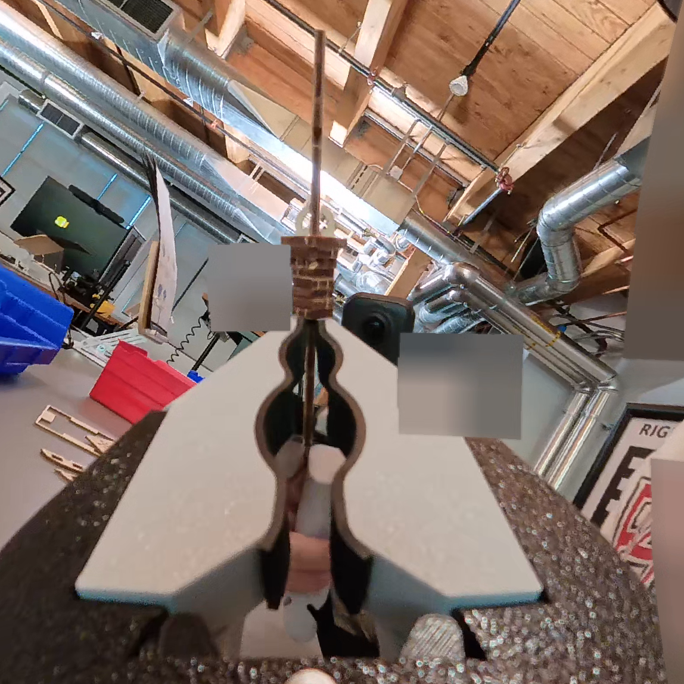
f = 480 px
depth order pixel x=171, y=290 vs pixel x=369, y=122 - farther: pixel x=369, y=122
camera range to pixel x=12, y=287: 2.0 ft
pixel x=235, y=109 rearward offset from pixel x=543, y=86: 2.0 ft
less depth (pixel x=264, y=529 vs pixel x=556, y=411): pixel x=264, y=529
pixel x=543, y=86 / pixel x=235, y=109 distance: 7.1 ft
